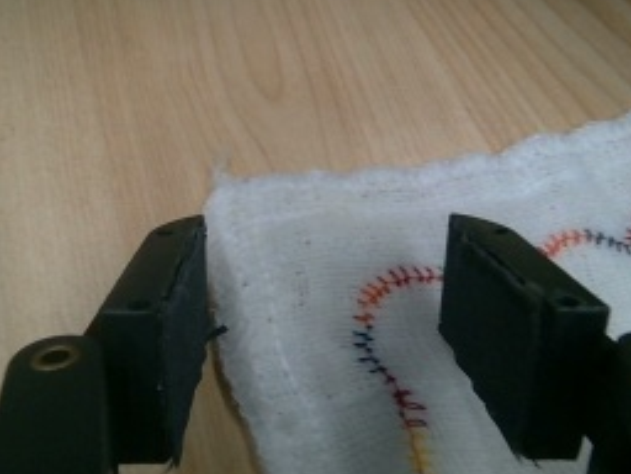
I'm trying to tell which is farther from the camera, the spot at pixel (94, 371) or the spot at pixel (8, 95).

The spot at pixel (8, 95)

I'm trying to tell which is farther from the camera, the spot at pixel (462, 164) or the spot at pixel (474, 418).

The spot at pixel (462, 164)

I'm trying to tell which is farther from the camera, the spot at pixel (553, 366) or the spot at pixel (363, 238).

The spot at pixel (363, 238)

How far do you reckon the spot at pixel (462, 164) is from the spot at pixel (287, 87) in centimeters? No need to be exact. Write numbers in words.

Five centimetres

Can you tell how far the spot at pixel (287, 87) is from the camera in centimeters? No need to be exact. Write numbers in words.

Fourteen centimetres

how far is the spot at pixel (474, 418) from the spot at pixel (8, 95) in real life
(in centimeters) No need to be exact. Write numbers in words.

Thirteen centimetres

